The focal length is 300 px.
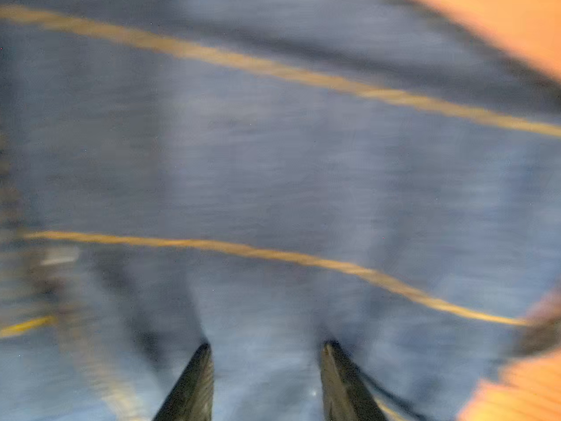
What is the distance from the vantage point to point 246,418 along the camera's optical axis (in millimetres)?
111

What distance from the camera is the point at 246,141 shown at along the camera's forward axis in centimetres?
6.9

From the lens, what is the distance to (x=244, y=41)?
0.197ft

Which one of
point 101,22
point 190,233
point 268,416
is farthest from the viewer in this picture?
point 268,416

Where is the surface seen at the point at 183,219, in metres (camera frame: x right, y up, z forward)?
(-0.026, -0.002, 0.077)

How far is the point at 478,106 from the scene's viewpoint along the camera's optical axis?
6.8 centimetres

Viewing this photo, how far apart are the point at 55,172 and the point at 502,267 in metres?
0.121

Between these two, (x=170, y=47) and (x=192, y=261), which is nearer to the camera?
(x=170, y=47)

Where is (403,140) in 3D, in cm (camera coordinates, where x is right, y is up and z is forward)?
(2.9, 1.6, 7.1)

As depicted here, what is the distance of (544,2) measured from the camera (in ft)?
0.198

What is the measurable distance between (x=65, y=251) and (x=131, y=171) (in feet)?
0.101

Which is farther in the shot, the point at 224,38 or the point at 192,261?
the point at 192,261

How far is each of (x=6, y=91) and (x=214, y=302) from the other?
0.228 feet

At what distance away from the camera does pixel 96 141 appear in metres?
0.067

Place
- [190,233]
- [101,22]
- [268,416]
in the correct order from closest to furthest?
[101,22]
[190,233]
[268,416]

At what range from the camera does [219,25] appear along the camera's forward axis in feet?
0.192

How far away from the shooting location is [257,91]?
6.5cm

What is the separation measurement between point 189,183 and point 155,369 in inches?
2.49

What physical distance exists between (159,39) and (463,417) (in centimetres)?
15.0

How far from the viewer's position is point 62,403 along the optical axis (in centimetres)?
10.0

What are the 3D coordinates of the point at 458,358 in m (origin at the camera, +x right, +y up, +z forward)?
(0.058, -0.045, 0.103)
